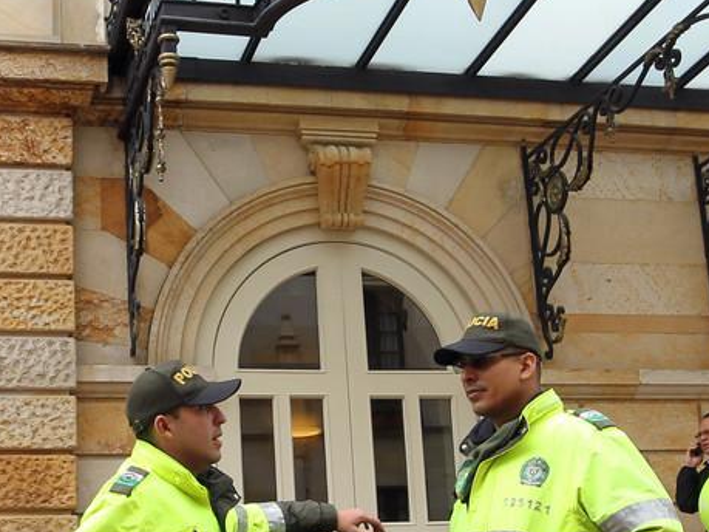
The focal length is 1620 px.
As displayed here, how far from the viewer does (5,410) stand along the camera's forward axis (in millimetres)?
9612

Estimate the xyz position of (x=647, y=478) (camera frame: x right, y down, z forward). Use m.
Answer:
(0.82, 0.59, 4.47)

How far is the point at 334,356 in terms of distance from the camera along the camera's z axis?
10.8 metres

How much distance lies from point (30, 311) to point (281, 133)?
2.14 metres

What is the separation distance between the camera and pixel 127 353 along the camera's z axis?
10229 millimetres

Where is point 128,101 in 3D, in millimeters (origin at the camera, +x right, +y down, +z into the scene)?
(-1416, -1038, 10261)

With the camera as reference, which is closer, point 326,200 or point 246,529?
point 246,529

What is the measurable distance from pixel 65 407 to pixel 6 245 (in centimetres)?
106

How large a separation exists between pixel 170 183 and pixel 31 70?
1177 millimetres

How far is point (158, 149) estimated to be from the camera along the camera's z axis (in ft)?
31.7

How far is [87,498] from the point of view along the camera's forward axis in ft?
32.2

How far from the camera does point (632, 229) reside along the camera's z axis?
11.4 metres

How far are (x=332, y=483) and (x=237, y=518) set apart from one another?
5.51 m

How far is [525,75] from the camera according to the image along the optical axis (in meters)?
11.1

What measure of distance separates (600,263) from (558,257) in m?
0.39

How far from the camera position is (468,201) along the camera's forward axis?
11.2 metres

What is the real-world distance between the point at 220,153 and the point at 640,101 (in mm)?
2978

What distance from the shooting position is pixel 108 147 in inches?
417

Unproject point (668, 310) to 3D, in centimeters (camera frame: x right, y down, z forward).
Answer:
(222, 31, 1135)

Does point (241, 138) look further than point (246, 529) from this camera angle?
Yes

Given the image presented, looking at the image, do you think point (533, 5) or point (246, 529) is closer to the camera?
point (246, 529)
